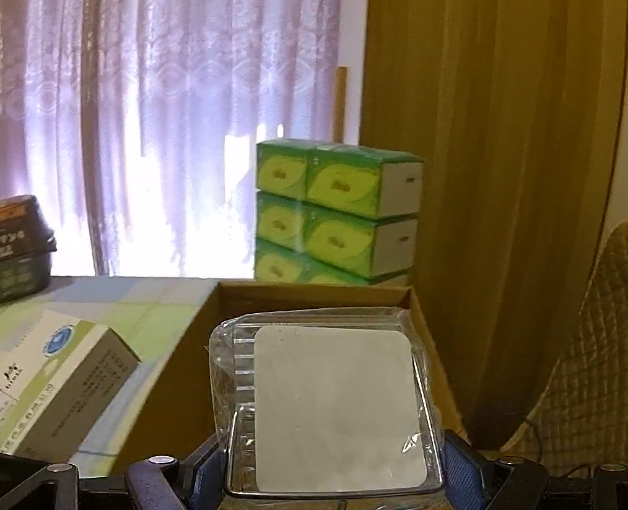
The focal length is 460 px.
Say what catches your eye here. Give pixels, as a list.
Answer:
- clear plastic case (331,407)

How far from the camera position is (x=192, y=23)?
145.7cm

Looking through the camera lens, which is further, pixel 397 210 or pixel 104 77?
pixel 104 77

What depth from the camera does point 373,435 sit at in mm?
120

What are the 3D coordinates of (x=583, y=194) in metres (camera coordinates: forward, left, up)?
(0.785, -0.515, 0.136)

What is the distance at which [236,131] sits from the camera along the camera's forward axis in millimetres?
1583

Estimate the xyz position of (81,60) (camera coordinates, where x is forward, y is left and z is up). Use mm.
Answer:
(1417, 829, 729)

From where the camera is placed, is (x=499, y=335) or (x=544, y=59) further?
(x=499, y=335)

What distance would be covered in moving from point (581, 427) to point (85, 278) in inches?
38.11

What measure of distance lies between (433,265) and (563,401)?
0.364 metres

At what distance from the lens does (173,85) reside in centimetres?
153.1

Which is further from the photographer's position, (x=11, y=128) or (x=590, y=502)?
(x=11, y=128)

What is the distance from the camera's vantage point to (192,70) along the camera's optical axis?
4.984 feet

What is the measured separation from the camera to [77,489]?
70 mm

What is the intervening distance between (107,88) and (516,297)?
4.833 ft

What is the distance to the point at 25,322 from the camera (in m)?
0.659

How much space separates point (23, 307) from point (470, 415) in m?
0.944

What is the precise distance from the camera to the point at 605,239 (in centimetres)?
79.8
